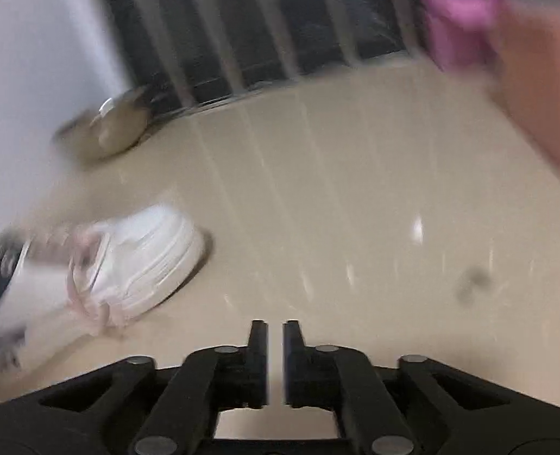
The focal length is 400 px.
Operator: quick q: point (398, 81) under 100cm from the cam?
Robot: yes
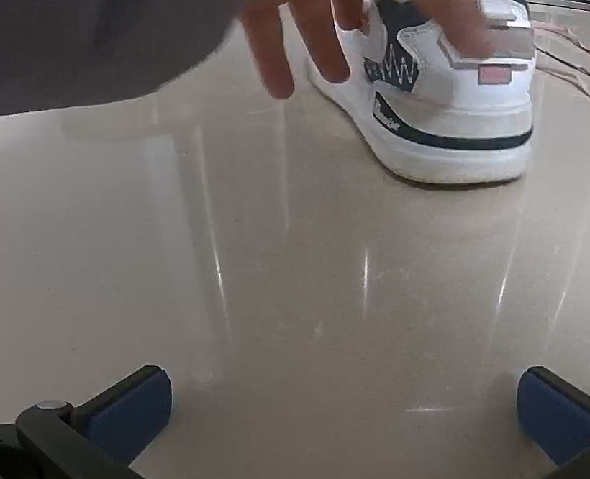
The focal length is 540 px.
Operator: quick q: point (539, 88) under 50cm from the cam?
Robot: yes
